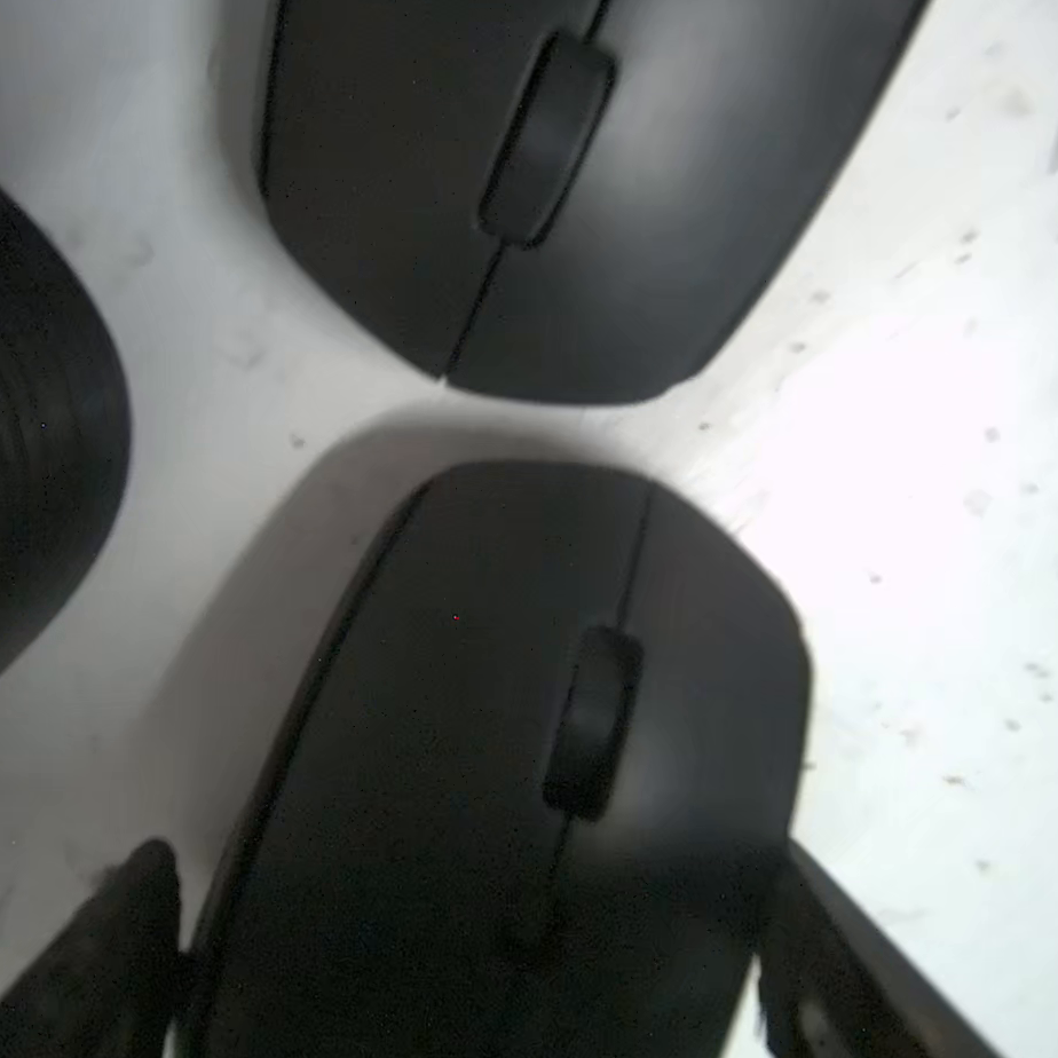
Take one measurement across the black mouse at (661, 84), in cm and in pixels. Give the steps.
Real size ≈ 5.7 cm
Endpoints: (269, 84), (884, 84)
Apparent size = 884 − 269 = 615 px
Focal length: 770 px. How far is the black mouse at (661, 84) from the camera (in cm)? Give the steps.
Distance from the camera = focal length × real size ÷ apparent size = 770 × 5.7 ÷ 615 = 7.1 cm
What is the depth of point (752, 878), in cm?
7.1
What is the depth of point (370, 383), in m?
0.094
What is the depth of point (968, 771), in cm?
10.8
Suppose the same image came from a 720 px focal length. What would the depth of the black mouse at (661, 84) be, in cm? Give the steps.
Distance from the camera = focal length × real size ÷ apparent size = 720 × 5.7 ÷ 615 = 6.7 cm
